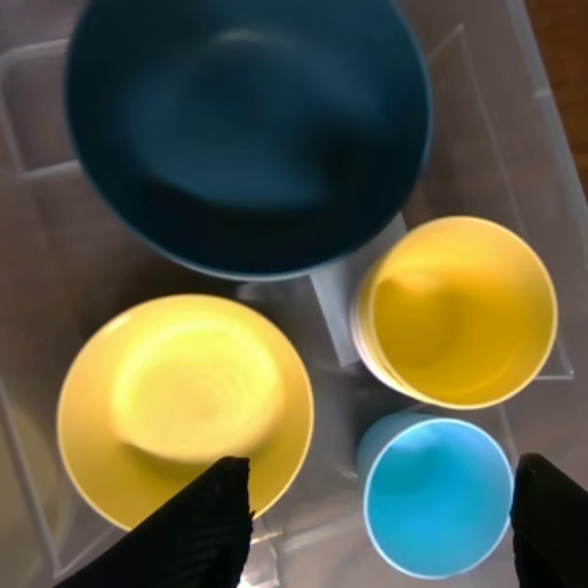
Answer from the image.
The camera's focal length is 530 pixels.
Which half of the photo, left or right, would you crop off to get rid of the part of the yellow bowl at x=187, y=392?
left

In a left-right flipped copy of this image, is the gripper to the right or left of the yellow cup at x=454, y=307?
right

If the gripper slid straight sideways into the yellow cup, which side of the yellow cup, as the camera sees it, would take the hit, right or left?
left

